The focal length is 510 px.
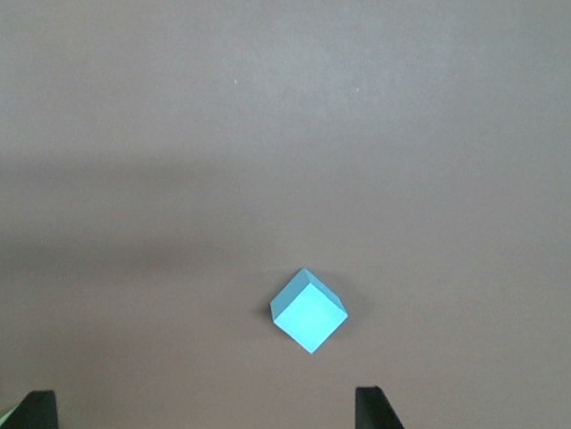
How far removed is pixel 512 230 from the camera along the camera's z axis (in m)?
0.627

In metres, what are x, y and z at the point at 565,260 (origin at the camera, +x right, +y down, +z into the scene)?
(0.339, 0.055, 0.642)

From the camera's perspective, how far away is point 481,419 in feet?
2.219

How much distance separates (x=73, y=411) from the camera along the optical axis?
62.0 cm

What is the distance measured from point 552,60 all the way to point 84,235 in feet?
1.876

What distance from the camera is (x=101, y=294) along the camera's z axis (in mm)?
592

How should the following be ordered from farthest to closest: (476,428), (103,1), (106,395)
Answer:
1. (476,428)
2. (106,395)
3. (103,1)

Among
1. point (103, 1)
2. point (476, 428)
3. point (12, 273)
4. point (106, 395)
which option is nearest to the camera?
point (103, 1)

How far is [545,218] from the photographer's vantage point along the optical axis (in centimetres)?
62.9

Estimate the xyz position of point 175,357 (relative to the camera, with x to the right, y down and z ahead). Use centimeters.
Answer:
(-13.7, 17.8, 61.8)

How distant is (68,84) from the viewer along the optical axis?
0.541m

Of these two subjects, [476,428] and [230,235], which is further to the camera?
[476,428]

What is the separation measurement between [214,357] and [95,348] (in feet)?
0.483

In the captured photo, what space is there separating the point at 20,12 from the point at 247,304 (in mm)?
418

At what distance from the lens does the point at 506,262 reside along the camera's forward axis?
25.01 inches

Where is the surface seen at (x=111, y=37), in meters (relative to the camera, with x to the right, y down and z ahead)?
(-0.191, -0.195, 0.536)

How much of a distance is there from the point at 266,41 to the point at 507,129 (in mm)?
295

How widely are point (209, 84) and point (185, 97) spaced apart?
0.099ft

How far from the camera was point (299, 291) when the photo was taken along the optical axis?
56.6 centimetres

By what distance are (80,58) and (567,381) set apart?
71.7cm

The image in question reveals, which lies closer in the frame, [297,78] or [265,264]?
[297,78]

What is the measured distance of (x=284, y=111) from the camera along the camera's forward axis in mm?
572

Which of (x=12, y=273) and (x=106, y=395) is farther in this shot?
(x=106, y=395)
